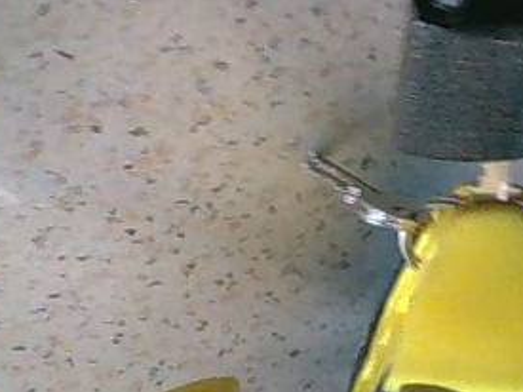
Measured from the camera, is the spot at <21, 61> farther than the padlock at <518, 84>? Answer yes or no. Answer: yes
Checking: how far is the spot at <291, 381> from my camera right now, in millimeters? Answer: about 246 mm
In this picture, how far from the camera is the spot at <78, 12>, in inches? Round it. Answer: about 5 in
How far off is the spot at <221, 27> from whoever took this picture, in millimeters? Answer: about 140 mm
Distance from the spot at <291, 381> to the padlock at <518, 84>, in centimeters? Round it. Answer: about 17 cm
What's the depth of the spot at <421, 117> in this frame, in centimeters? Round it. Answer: about 11 cm
